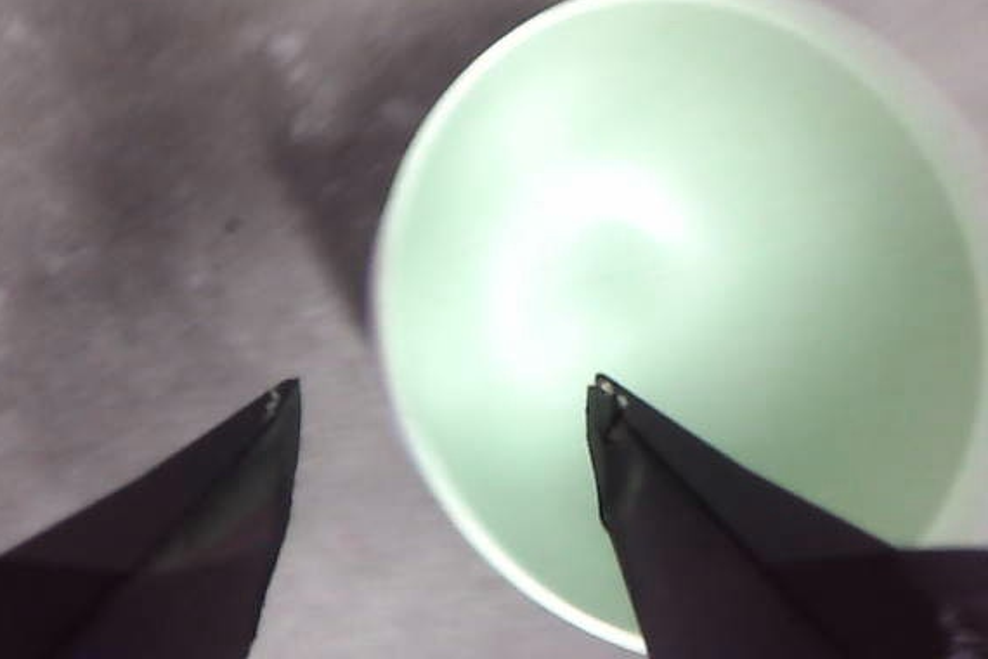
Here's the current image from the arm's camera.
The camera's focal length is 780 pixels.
At what distance from the camera does the green bowl located at (676, 276) appear (cm)?

27.9

Where is the green bowl located at (676, 276) left-right relative to the gripper fingers, and how far (cm)? Count right as positive.

8.1

